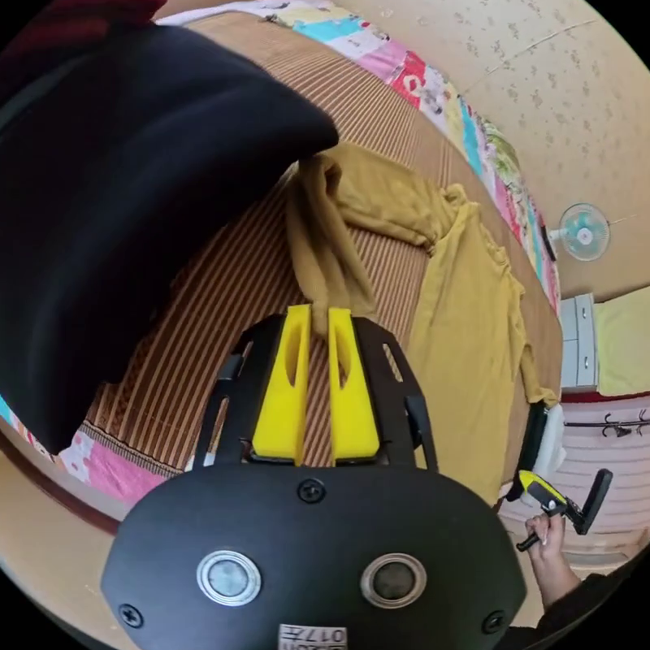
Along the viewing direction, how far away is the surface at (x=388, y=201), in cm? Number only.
26.1

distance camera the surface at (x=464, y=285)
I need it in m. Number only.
0.332

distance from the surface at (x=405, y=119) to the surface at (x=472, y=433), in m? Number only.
0.611

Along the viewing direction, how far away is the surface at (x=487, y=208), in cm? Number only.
46.6

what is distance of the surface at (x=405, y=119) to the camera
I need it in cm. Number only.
32.9

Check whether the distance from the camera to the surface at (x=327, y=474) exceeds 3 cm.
yes

